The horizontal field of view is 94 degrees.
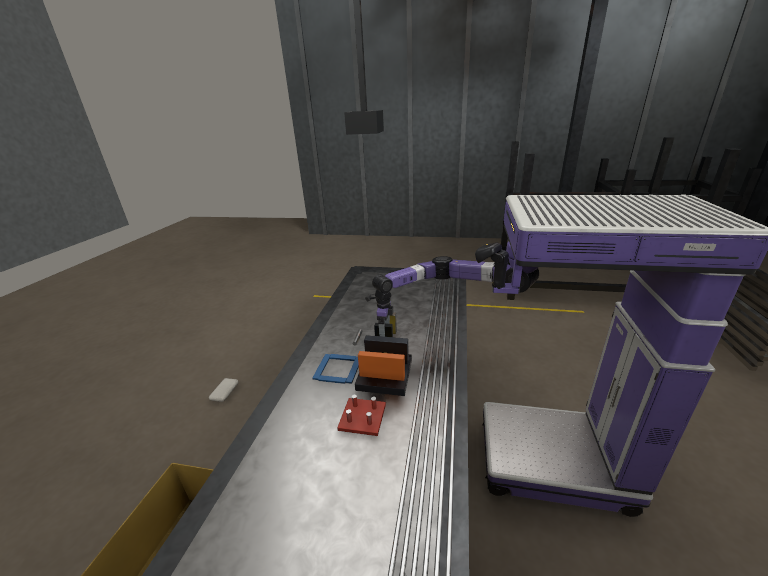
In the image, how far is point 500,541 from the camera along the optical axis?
170.9cm

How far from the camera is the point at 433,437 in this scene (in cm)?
132.4

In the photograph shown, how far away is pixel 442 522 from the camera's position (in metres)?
1.056

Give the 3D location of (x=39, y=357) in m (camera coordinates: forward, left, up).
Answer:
(3.213, 3.111, -0.628)

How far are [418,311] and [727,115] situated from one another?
192.68 inches

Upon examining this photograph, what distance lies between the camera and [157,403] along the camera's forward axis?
263.2 cm

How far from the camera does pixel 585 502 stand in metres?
1.771

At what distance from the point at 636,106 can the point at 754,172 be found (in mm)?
1453

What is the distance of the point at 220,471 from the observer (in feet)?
4.064

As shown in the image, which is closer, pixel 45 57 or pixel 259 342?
pixel 259 342

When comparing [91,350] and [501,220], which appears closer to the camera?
[91,350]

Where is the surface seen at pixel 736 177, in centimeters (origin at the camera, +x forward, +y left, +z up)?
(447.0, -442.8, 138.8)

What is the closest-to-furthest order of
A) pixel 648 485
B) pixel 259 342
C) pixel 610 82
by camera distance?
pixel 648 485
pixel 259 342
pixel 610 82

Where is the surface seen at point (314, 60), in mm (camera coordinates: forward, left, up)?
(4797, 937, 3067)

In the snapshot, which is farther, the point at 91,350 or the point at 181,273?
the point at 181,273

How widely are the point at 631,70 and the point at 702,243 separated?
4.335 metres

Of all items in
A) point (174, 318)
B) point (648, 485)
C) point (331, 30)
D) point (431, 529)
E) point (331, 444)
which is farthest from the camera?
point (331, 30)

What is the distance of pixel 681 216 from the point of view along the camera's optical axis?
49.07 inches

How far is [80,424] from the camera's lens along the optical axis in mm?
2485

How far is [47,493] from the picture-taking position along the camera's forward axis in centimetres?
203.5

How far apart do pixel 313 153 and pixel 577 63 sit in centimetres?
360.7

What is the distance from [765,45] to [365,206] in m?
4.944

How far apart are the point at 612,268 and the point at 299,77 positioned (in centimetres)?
506.1
